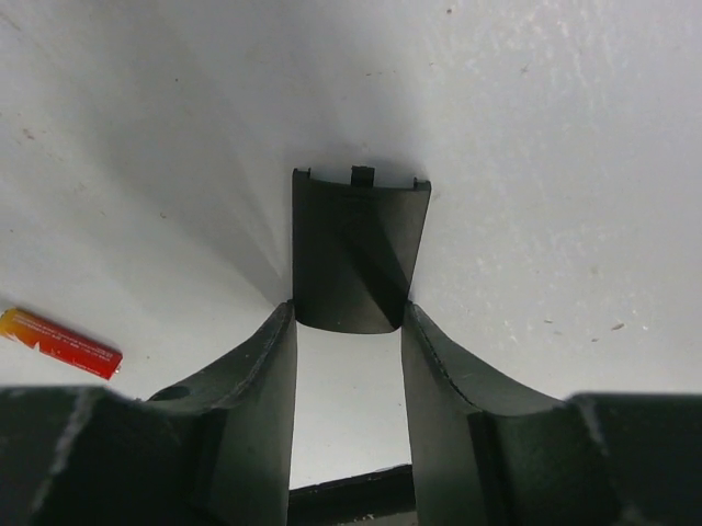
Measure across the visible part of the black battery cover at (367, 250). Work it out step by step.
Real size ~ 3.8 cm
Opposite edges: (292, 250), (417, 250)
Size in the image = 417 - 292 = 125 px
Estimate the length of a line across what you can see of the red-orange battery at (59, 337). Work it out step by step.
Real size ~ 1.2 cm
Opposite edges: (51, 356), (64, 326)
Size in the image = sqrt((64 - 51)**2 + (356 - 326)**2) = 33 px
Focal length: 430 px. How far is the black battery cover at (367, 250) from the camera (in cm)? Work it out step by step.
Distance from the camera = focal length * real size / size in the image = 430 * 3.8 / 125 = 13.1 cm
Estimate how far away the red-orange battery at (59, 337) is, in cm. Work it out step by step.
Distance from the camera = focal length * real size / size in the image = 430 * 1.2 / 33 = 15.6 cm
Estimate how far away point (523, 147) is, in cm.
11.1
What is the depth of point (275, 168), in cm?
11.9
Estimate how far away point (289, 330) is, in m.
0.116
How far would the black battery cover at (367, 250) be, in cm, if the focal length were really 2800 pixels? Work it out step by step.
Distance from the camera = focal length * real size / size in the image = 2800 * 3.8 / 125 = 85.1 cm
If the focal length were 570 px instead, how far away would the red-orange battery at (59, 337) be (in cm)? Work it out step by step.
Distance from the camera = focal length * real size / size in the image = 570 * 1.2 / 33 = 20.7 cm
